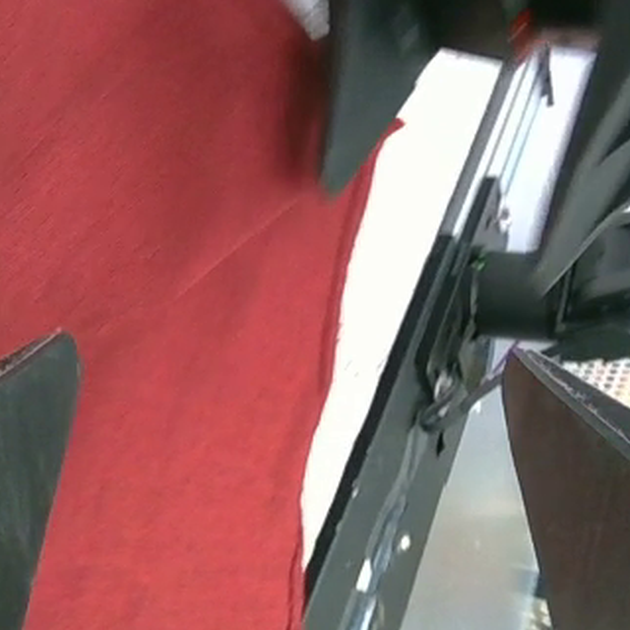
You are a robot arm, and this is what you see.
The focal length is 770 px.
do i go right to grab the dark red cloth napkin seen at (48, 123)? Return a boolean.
false

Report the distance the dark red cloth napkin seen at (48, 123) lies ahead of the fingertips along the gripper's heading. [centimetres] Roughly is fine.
It's 8 centimetres.

